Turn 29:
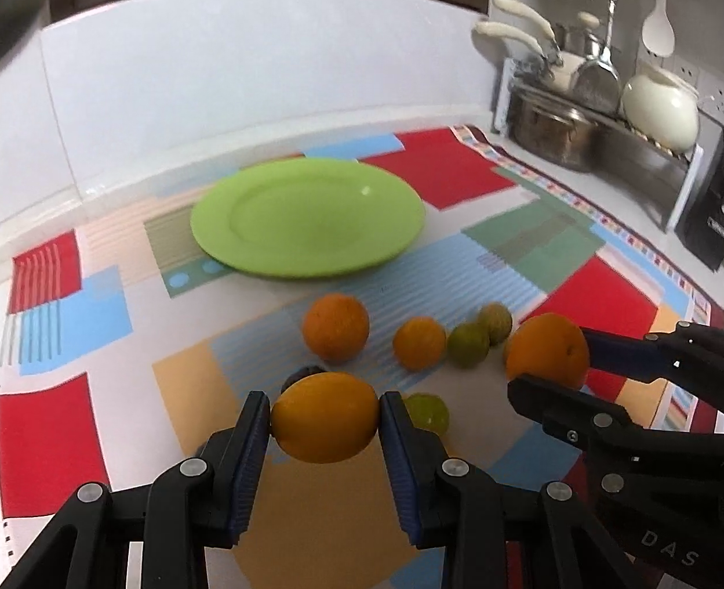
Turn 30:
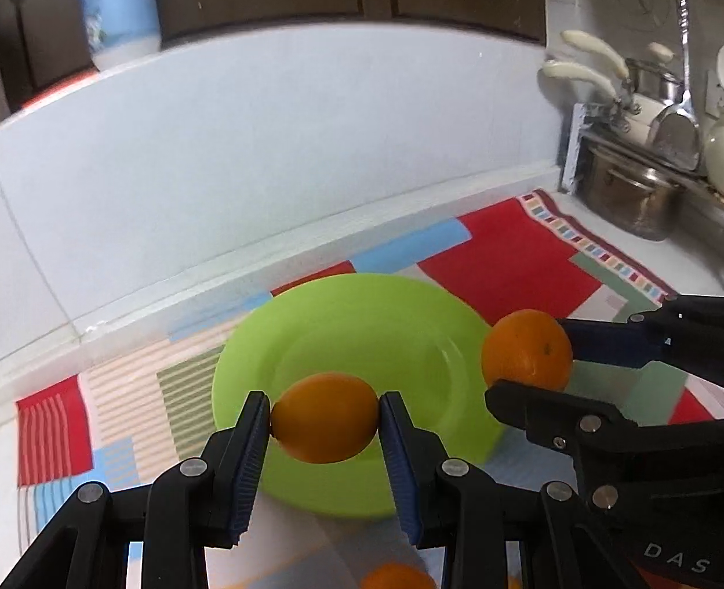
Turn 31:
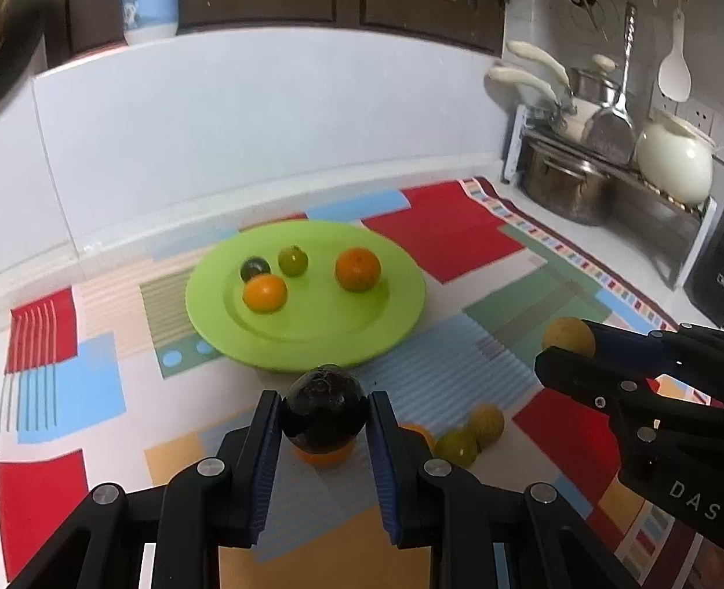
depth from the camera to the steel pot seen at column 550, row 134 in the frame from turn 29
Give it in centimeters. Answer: approximately 53.2 cm
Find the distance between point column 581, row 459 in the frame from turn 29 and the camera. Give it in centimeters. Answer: approximately 17.3 cm
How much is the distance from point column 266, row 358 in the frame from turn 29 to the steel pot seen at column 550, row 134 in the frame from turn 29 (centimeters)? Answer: approximately 61.0 cm
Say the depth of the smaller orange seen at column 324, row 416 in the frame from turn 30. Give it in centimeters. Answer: approximately 10.4 cm
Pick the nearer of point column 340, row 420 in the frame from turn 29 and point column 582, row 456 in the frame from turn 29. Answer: point column 340, row 420 in the frame from turn 29
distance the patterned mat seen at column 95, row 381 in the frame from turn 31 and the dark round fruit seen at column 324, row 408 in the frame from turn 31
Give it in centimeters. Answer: approximately 24.2 cm
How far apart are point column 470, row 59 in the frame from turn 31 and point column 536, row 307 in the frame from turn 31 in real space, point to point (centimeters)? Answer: approximately 40.2 cm
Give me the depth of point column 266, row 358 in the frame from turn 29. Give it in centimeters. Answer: approximately 21.5 cm
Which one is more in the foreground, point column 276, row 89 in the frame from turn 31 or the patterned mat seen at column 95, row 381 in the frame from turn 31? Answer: the patterned mat seen at column 95, row 381 in the frame from turn 31
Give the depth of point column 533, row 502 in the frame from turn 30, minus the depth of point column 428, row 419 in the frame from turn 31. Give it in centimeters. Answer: -17.0 cm
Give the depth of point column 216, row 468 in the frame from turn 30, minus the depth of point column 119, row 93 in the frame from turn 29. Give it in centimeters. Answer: -18.2 cm
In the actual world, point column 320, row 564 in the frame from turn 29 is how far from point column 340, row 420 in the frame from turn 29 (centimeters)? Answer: approximately 8.9 cm
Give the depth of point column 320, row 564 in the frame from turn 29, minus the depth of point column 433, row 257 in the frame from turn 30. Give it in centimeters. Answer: -25.3 cm
